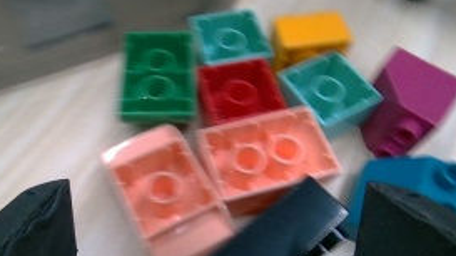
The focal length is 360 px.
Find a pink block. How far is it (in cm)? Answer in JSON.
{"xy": [174, 208], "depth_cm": 13.7}
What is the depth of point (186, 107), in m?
0.157
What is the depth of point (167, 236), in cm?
13.2
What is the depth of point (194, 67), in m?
0.164
